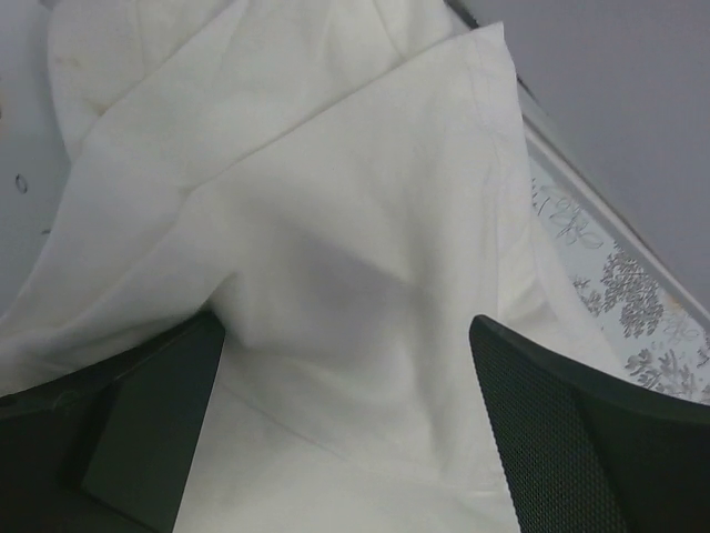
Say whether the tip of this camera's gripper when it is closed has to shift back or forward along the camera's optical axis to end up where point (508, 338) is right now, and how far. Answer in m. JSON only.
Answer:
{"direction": "back", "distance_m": 0.033}

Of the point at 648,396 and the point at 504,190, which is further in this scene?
the point at 504,190

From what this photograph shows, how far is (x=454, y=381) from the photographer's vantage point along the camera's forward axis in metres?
0.187

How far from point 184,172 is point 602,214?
228mm

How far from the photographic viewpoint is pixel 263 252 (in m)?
0.149

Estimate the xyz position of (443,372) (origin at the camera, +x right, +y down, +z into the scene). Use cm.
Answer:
(4.1, 4.3, 18.5)

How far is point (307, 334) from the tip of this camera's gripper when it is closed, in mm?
17

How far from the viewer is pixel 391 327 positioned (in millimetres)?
175

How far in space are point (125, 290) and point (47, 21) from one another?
0.077 m

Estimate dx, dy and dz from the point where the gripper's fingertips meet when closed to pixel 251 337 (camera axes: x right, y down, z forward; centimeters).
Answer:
(-3.1, 0.5, 0.1)

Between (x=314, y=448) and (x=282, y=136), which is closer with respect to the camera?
(x=282, y=136)

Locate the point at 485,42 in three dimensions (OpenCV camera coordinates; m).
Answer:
(0.059, -0.097, 0.183)

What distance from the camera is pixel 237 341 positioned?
0.151 meters

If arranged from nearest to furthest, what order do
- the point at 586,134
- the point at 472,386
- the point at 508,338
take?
the point at 508,338
the point at 472,386
the point at 586,134

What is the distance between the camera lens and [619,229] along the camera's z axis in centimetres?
25.9

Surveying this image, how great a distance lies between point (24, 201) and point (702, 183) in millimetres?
289

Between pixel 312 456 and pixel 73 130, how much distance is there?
0.142 metres

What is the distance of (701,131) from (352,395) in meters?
0.188

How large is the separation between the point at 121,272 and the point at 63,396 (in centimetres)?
5.6

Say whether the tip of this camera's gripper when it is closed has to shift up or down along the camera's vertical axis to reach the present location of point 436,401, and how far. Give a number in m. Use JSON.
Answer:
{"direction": "down", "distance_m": 0.038}

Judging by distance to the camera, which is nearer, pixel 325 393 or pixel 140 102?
pixel 140 102

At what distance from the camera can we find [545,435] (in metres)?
0.092

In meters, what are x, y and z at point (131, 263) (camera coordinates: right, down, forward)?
(-0.062, -0.002, 0.126)

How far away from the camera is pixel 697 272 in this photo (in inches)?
11.63

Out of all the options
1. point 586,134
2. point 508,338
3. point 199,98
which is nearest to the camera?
point 508,338

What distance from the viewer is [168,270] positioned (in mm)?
128

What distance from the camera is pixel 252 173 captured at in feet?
0.468
